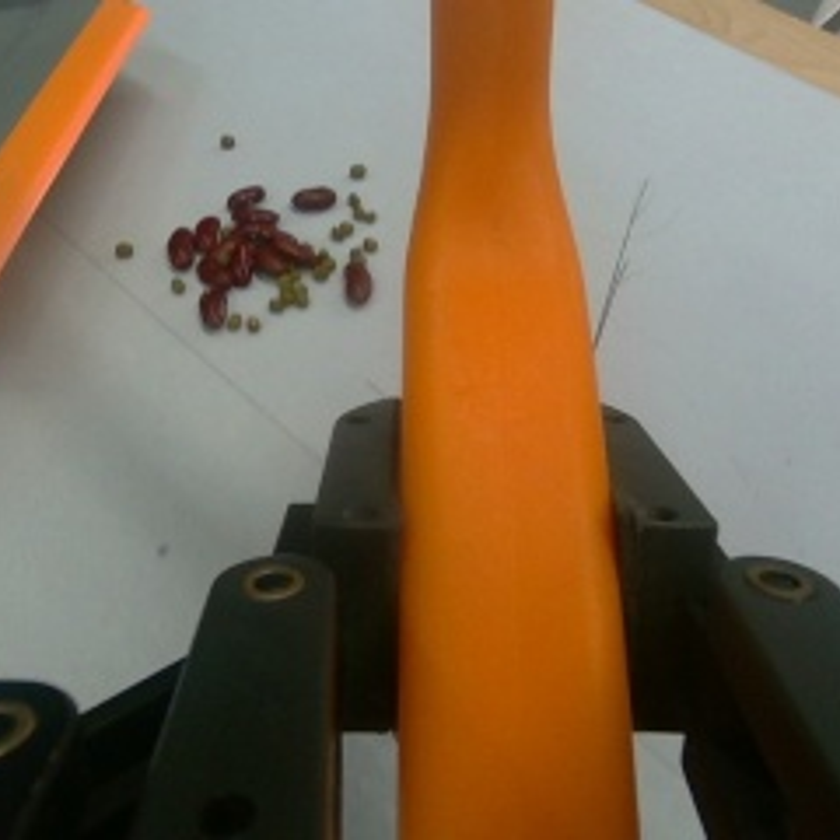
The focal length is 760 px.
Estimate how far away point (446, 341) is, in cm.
9.4
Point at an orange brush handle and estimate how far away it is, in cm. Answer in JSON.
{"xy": [512, 701], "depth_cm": 7.2}
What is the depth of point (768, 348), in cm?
25.4
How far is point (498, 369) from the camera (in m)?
0.09
